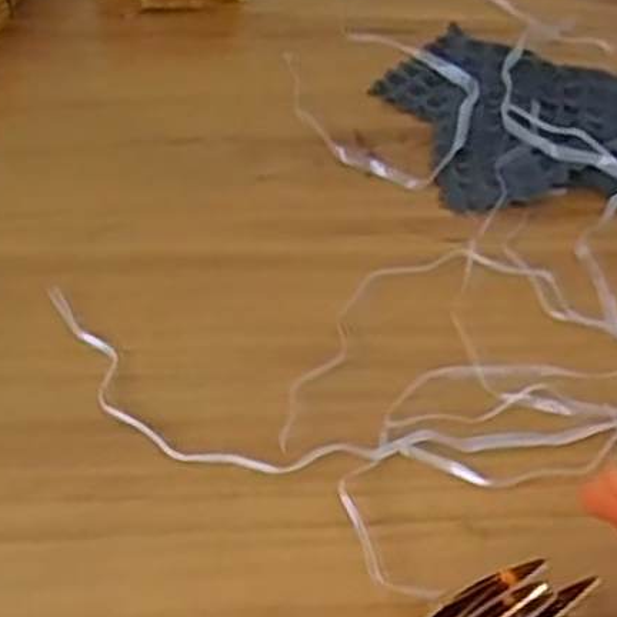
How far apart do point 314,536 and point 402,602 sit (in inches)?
1.61

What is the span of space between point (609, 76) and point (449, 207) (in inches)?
4.79

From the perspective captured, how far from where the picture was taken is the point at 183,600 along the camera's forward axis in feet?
1.220

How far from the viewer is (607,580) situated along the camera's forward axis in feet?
1.283

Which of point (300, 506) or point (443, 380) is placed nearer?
point (300, 506)

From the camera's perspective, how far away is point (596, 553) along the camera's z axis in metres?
0.396

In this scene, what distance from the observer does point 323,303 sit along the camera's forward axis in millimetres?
462

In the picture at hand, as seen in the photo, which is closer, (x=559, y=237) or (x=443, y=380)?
(x=443, y=380)

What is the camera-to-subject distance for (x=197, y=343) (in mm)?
445

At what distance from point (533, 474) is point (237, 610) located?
12.9 centimetres

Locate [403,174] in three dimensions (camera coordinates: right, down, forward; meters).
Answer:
(0.046, -0.065, 0.518)

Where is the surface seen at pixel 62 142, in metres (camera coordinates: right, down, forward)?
(-0.121, -0.082, 0.514)

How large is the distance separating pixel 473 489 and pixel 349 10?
30.4 centimetres

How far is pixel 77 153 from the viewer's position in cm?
51.0

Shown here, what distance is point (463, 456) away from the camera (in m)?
0.416

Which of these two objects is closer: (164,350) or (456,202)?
(164,350)

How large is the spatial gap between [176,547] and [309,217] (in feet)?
0.598

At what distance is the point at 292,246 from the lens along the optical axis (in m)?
0.486

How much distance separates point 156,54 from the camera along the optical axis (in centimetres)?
56.4

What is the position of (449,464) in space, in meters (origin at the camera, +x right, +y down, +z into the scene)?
(0.056, 0.062, 0.414)

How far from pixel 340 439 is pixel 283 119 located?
194 mm

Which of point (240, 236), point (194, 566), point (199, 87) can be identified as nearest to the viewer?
point (194, 566)

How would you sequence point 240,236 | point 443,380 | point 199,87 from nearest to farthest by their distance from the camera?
point 443,380, point 240,236, point 199,87
